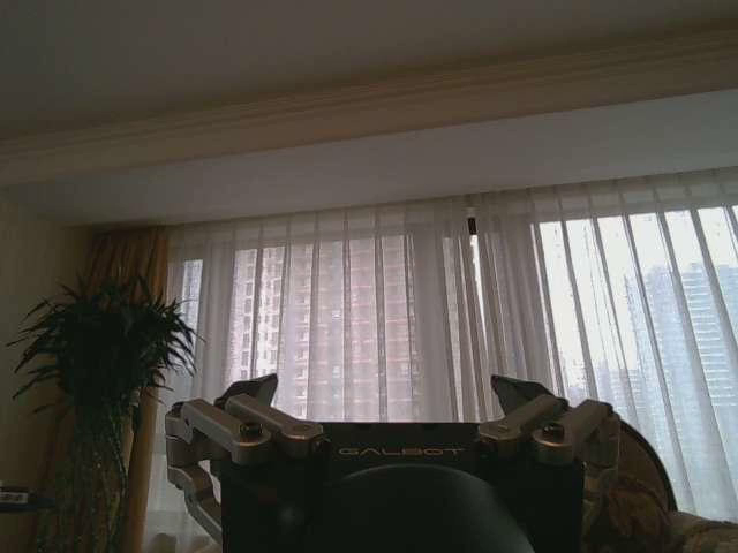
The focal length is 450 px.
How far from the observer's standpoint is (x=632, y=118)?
6.265 feet

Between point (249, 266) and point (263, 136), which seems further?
point (249, 266)

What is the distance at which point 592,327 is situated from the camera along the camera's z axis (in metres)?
2.434

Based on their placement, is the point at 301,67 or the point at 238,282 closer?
the point at 301,67

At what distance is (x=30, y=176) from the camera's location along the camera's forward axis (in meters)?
2.319

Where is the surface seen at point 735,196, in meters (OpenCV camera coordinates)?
(2.083, -0.468, 2.500)

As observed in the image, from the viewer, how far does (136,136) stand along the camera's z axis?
2.237m

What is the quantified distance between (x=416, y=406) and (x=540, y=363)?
2.313 feet

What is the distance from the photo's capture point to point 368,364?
2.576 meters

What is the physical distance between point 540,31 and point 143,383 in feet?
7.499

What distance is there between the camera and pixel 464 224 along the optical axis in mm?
2750

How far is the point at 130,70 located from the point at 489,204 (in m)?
2.017

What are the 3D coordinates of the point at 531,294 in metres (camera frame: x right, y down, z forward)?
(0.954, 0.083, 2.558)

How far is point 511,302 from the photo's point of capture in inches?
100.87

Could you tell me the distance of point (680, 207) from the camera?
8.324 feet

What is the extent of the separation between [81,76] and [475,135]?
175.5 centimetres

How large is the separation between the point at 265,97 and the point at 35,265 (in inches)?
67.64

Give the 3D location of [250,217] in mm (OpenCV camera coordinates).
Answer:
(-749, -419, 3013)

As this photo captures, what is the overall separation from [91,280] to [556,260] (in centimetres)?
290.1

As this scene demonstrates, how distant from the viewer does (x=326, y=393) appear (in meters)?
2.564
